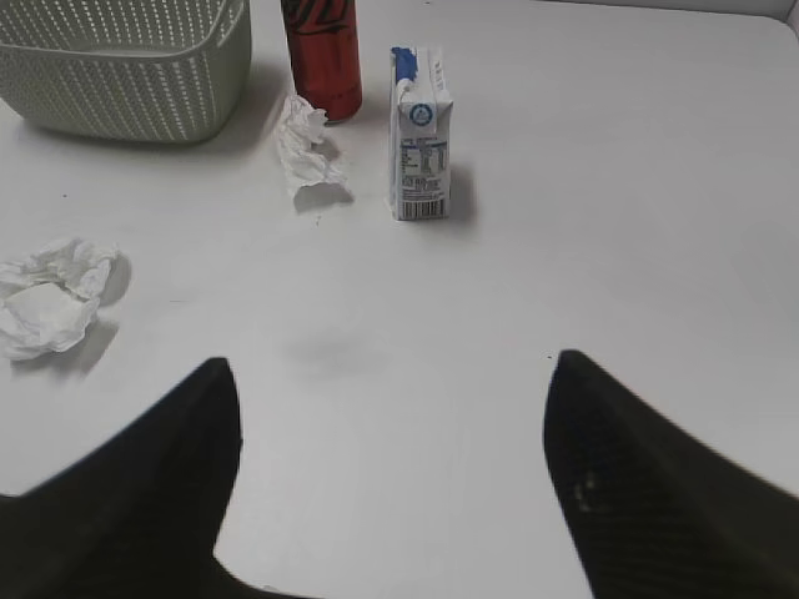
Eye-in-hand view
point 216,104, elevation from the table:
4 cm
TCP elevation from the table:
23 cm
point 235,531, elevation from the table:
0 cm
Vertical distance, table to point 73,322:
2 cm
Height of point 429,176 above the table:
4 cm
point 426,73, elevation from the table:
10 cm
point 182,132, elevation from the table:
2 cm
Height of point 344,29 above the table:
8 cm
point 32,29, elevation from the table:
4 cm
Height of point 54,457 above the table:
0 cm
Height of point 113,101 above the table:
5 cm
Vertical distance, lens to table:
34 cm
